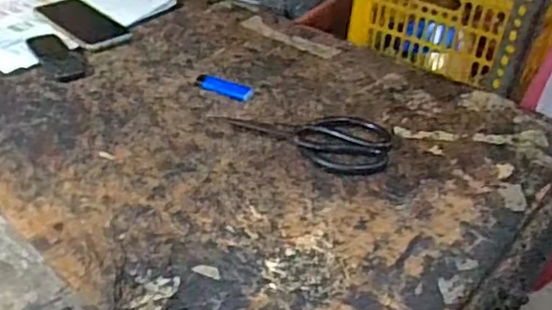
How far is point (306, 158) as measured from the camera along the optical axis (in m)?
0.730

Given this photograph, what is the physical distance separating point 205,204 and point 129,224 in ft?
0.256

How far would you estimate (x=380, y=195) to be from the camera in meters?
0.676

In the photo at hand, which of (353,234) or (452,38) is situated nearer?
(353,234)

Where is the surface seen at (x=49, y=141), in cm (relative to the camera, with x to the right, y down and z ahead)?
(-25.9, -1.6, 74.3)

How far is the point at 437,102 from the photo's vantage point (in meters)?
0.827

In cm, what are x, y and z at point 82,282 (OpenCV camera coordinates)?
(-16.9, 11.2, 57.3)

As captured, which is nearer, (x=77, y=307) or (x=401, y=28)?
(x=77, y=307)

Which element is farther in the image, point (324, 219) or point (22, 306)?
point (324, 219)

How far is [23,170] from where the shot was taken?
69.9 cm

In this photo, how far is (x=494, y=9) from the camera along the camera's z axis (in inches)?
36.23

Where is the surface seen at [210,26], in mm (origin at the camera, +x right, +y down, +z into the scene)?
(-102, -202, 1003)

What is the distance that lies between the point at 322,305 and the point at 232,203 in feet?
0.527

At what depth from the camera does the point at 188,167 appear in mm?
711

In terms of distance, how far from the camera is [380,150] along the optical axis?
28.64 inches

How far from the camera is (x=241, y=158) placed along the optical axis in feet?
2.389

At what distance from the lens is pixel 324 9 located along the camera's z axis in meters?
1.215

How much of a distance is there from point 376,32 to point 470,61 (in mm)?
159

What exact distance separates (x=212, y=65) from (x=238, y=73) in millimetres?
42

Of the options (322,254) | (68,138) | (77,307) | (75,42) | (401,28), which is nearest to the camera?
(77,307)

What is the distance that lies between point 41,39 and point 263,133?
0.376 m

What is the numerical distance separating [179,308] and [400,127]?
1.200 feet

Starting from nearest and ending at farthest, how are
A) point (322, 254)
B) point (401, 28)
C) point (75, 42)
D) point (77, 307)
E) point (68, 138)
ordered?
point (77, 307), point (322, 254), point (68, 138), point (75, 42), point (401, 28)
